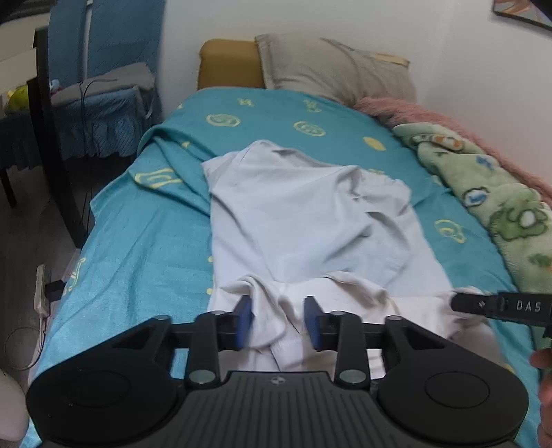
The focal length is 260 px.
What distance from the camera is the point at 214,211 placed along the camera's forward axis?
257mm

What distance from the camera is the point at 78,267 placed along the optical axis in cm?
23.0

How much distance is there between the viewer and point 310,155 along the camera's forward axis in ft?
1.549

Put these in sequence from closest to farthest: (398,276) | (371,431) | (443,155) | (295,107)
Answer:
(371,431) < (398,276) < (443,155) < (295,107)

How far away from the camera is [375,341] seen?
9.3 centimetres

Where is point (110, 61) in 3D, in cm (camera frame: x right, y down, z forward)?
(-74.4, -79.5, 74.8)

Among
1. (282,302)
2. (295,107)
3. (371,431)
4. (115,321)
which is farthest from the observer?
(295,107)

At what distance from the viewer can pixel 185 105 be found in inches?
23.80

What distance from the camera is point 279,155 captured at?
1.021ft

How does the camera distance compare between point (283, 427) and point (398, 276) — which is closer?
point (283, 427)

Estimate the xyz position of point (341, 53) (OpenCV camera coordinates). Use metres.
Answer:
(0.243, -0.716, 0.773)

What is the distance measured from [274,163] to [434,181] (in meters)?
0.472

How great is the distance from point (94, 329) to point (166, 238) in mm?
126

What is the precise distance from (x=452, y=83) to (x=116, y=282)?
1.423 metres

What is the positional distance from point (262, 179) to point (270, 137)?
268 mm

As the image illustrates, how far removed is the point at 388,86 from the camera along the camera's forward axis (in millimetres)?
839

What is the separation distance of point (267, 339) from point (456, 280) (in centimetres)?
30.8

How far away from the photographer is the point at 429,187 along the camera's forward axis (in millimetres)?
502

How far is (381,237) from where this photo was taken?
11.15 inches

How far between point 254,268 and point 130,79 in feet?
3.057

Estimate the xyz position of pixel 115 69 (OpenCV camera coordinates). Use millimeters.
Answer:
(-708, -744, 766)

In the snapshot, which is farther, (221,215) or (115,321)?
(221,215)

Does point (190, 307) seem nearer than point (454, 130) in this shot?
Yes
